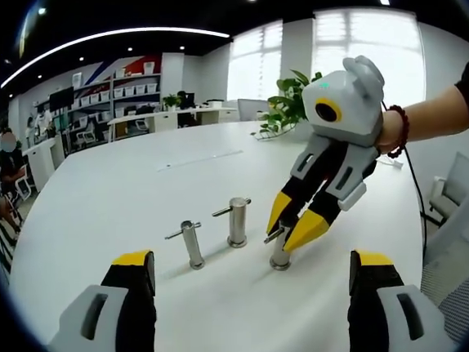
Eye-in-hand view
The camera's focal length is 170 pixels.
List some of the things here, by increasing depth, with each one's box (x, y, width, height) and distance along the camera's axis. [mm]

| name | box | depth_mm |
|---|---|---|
| green potted plant | [252, 70, 70, 69] | 772 |
| gray mesh chair | [238, 99, 32, 23] | 1722 |
| white office desk | [108, 107, 131, 35] | 2622 |
| green potted plant | [163, 94, 18, 17] | 2979 |
| white storage bin | [144, 62, 10, 13] | 3795 |
| white storage bin | [136, 85, 9, 10] | 3851 |
| white storage bin | [146, 83, 12, 11] | 4075 |

